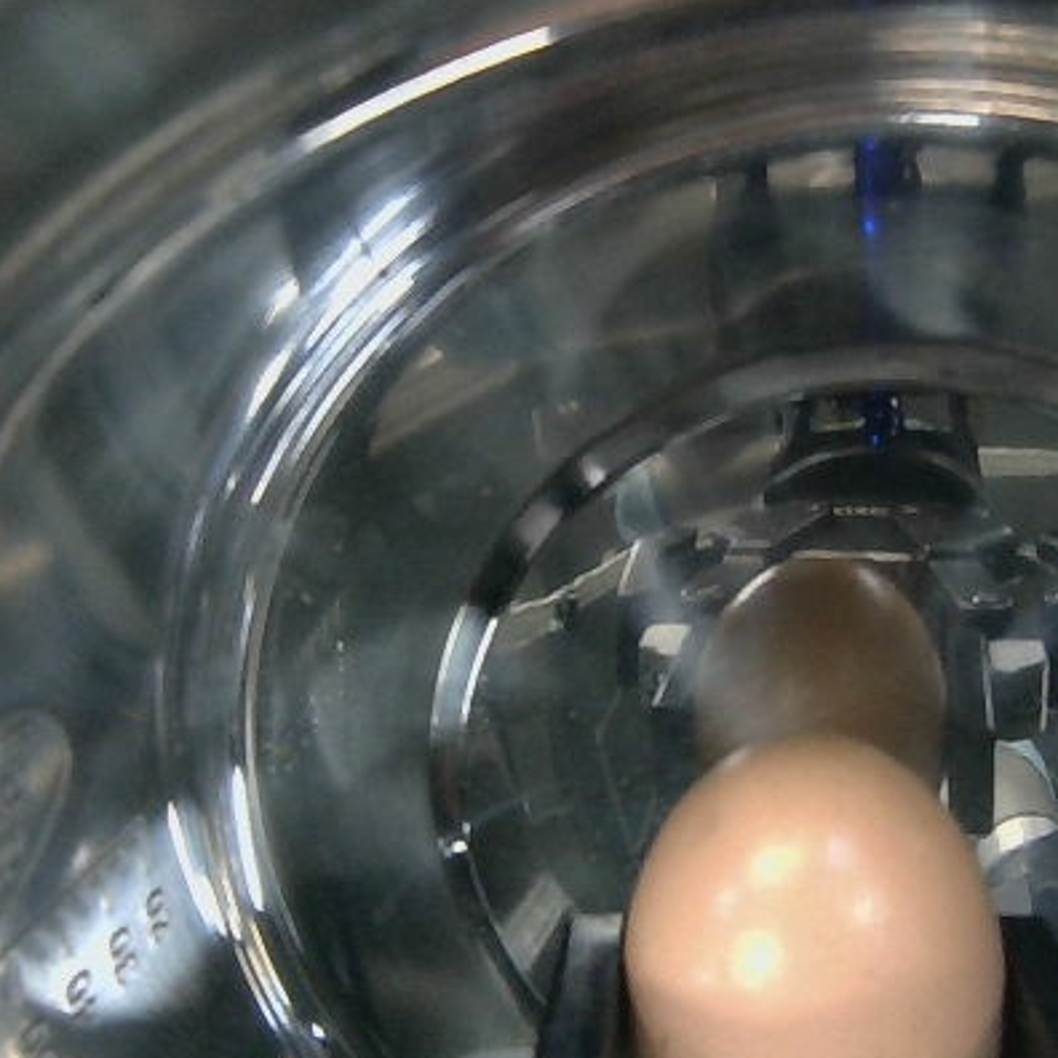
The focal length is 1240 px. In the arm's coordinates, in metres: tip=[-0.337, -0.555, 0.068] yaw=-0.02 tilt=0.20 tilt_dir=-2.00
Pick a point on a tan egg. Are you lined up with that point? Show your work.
Tan egg: pixel (813, 931)
Spot straight below the gripper: (806, 848)
Offset right in the image: about 0.000 m
Offset up in the image: about 0.027 m (measured in the arm's xy plane; from this camera angle, the point appears below the landing spot)
Image right, in the arm's axes = (cos(yaw), sin(yaw)) = (cos(-0.02), sin(-0.02)) = (1.000, -0.020)
Image up, in the arm's axes = (-sin(yaw), cos(yaw)) = (0.020, 1.000)
Move = offset right * image right + offset up * image up = 0.000 * (1.000, -0.020) + 0.027 * (0.020, 1.000) = (0.001, 0.027) m
New position = tip + move = (-0.337, -0.555) + (0.001, 0.027) = (-0.336, -0.528) m
Distance to move = sqrt(0.001^2 + 0.027^2) = 0.027 m
Lined up (within 0.02 m)? 0.027 >= 0.02, so no
